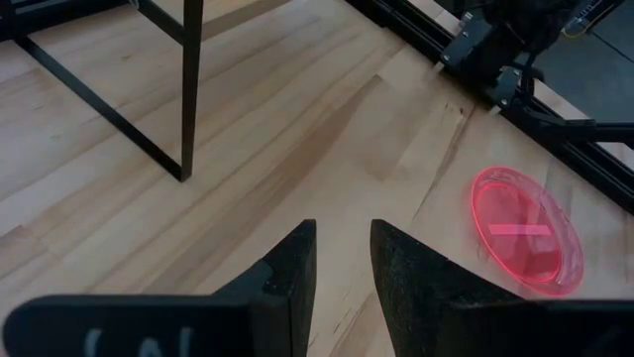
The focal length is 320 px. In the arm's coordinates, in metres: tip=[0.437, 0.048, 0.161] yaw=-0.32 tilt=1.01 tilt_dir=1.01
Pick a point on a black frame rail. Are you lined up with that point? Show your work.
Black frame rail: at (34, 18)
Spot straight below the gripper: (254, 329)
Error right in the image: about -0.233 m
Error up in the image: about 0.237 m
Image right, in the arm's axes = (cos(yaw), sin(yaw)) = (cos(-0.32), sin(-0.32)) = (0.949, -0.315)
Image up, in the arm's axes = (-sin(yaw), cos(yaw)) = (0.315, 0.949)
Move = error right * image right + error up * image up = -0.233 * (0.949, -0.315) + 0.237 * (0.315, 0.949) = (-0.146, 0.298) m
Target = tip + move = (0.437, 0.048) + (-0.146, 0.298) = (0.291, 0.346) m
Length of the move = sqrt((-0.146)^2 + 0.298^2) = 0.332 m
Lined up (within 0.02 m)? 0.332 >= 0.02, so no
